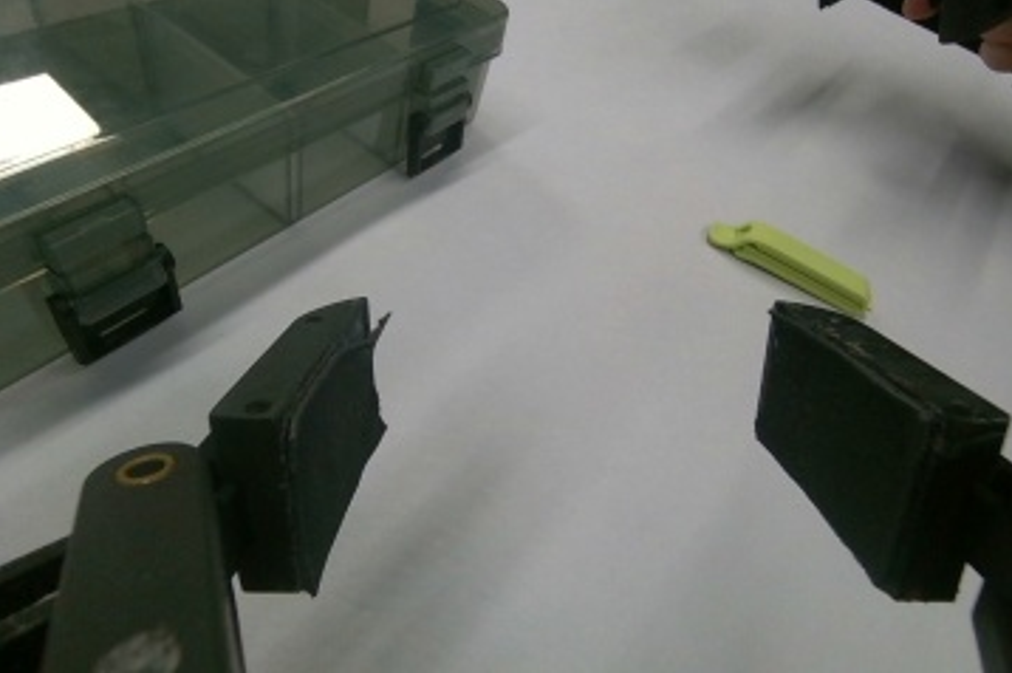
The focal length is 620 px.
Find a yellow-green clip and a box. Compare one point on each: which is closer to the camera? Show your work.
Yellow-green clip: at (759, 241), depth: about 23.4 cm
Box: at (137, 125), depth: about 14.2 cm
Depths: 14.2 < 23.4
Closer to the camera: box
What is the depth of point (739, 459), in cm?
18.5
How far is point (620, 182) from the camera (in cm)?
25.4
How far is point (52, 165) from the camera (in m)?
0.129
